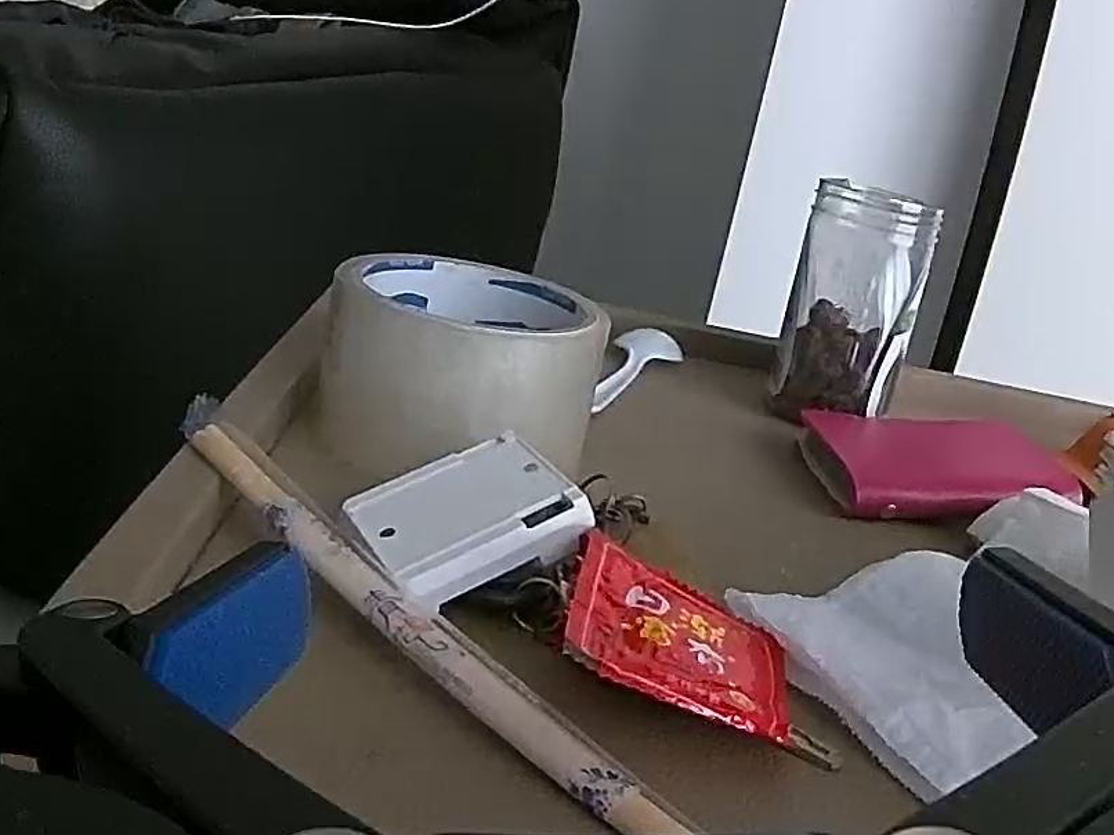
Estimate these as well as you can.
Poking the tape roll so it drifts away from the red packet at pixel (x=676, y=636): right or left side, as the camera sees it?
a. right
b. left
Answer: a
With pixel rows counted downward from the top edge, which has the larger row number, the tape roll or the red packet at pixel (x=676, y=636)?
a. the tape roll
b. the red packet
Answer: b
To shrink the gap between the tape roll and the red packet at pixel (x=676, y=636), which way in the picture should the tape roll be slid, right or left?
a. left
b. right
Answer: b
